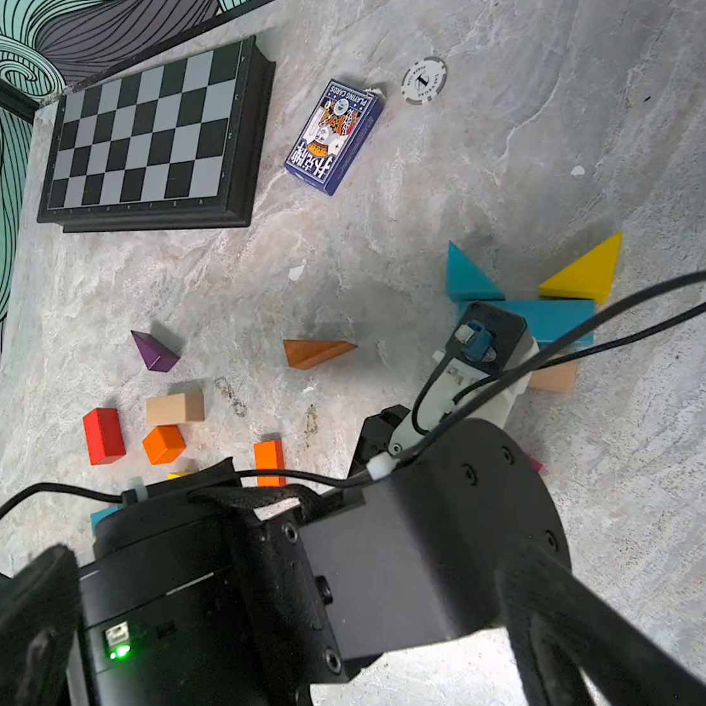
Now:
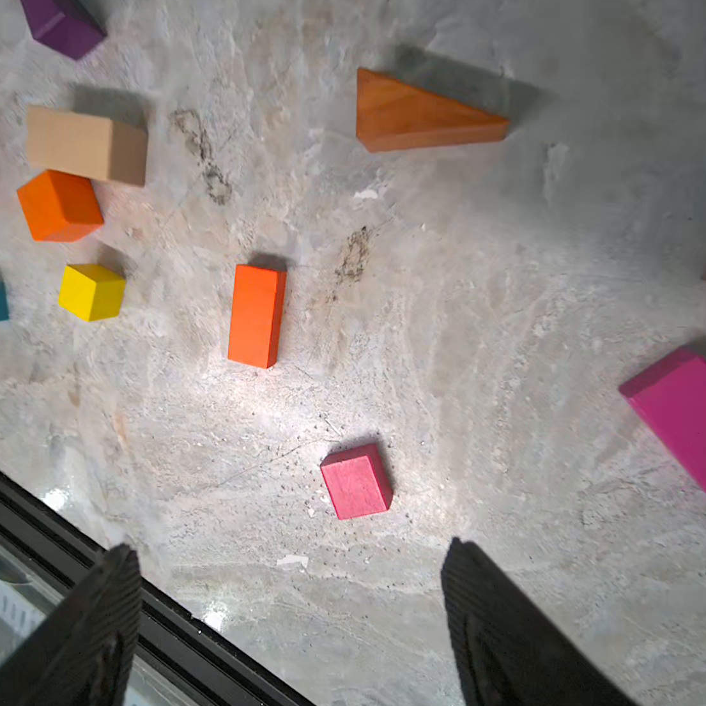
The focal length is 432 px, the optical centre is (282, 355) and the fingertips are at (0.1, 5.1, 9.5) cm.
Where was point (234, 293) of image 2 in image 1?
[256, 461]
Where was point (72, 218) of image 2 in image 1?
[170, 447]
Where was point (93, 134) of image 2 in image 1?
[177, 402]
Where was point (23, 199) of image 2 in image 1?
[145, 445]
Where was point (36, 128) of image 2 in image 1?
[150, 408]
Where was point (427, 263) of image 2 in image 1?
[345, 412]
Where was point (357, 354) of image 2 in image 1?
[327, 473]
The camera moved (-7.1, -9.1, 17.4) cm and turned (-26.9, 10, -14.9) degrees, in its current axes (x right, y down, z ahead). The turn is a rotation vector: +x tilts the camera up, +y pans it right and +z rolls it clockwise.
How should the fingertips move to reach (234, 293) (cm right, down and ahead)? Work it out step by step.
Match in image 1: (256, 461)
Lens distortion: small, but non-square pixels can throw off triangulation
Depth ≈ 23.6 cm
Right of the camera ≈ -2.7 cm
Down from the camera ≈ -3.2 cm
Offset = (right, down, depth) − fingertips = (-2.7, -3.2, 23.6) − (0.1, 5.1, 9.5) = (-2.8, -8.3, 14.1) cm
Between the fingers? no
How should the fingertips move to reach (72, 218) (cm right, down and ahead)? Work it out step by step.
Match in image 1: (170, 447)
Lens distortion: small, but non-square pixels can throw off triangulation
Depth ≈ 25.1 cm
Right of the camera ≈ -12.3 cm
Down from the camera ≈ -7.4 cm
Offset = (right, down, depth) − fingertips = (-12.3, -7.4, 25.1) − (0.1, 5.1, 9.5) = (-12.4, -12.5, 15.6) cm
Between the fingers? no
